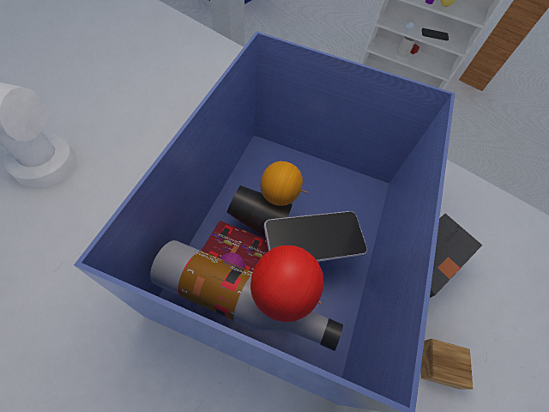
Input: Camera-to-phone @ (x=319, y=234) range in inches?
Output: 17.6
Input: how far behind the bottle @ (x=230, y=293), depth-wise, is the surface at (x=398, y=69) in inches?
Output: 66.5
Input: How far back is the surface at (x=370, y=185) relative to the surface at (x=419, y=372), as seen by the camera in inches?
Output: 14.2
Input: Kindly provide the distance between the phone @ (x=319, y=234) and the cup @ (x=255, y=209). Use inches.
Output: 4.0
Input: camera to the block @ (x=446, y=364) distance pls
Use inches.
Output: 16.8
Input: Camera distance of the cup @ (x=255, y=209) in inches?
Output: 18.1
